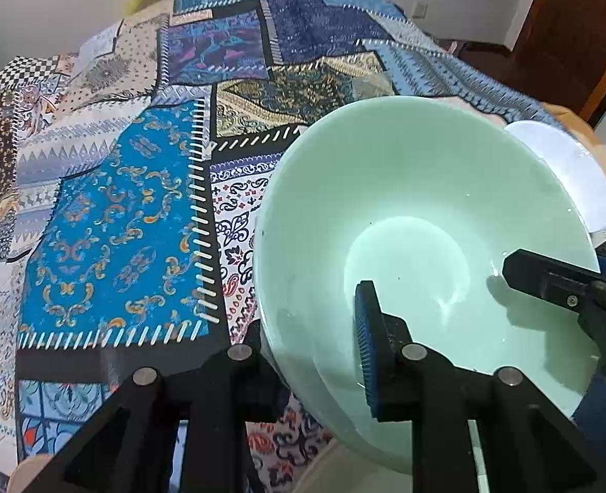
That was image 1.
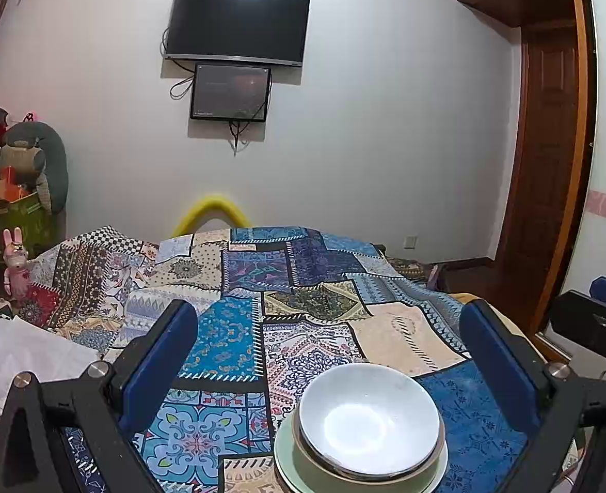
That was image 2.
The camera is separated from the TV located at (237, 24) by one hundred thirty-one centimetres.
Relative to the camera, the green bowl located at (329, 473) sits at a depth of twenty-three centimetres.
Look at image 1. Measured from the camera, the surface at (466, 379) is seven centimetres away.
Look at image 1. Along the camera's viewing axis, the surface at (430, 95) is thirty-eight centimetres out.
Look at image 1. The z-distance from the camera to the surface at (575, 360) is nine centimetres.
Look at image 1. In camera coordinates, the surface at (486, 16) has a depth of one hundred thirty-seven centimetres.
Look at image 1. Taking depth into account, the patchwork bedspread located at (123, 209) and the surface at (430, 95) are forty centimetres apart.
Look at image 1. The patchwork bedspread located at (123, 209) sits twenty-five centimetres from the camera.
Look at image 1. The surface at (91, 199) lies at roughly twenty-five centimetres from the camera.
